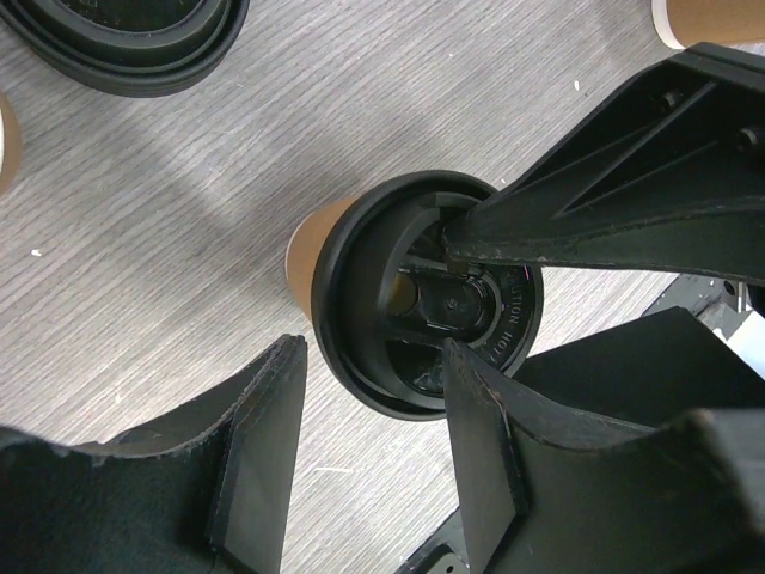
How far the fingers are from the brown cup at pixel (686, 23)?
309 mm

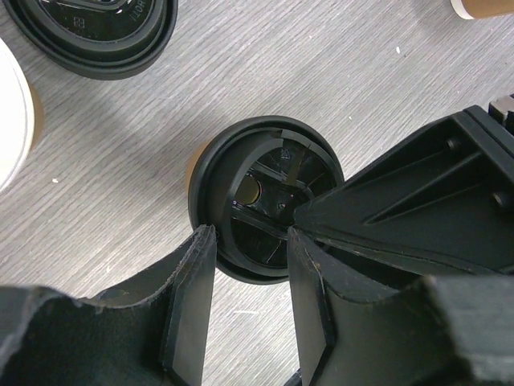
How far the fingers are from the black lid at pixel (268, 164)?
33 mm

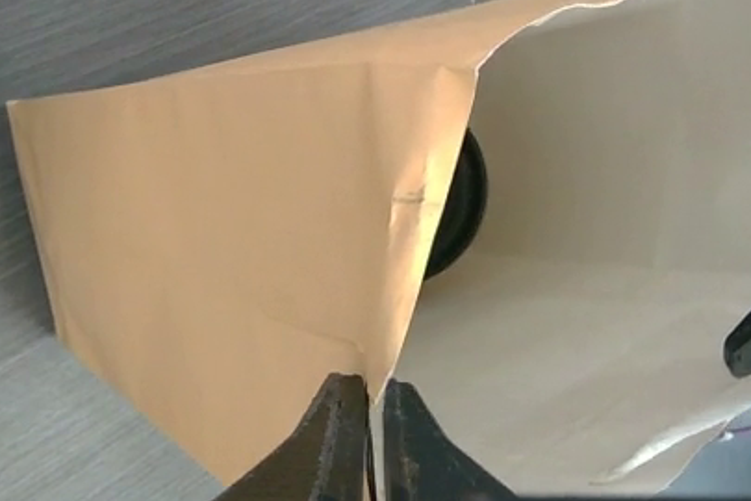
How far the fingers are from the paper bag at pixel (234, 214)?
59 mm

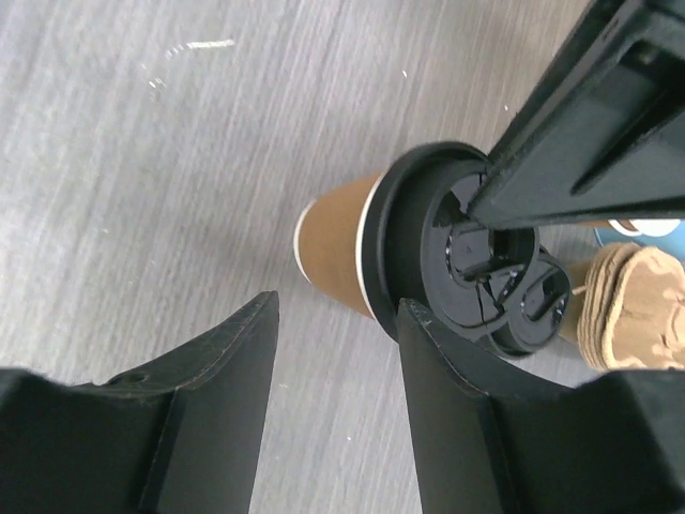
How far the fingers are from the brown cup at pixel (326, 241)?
42 mm

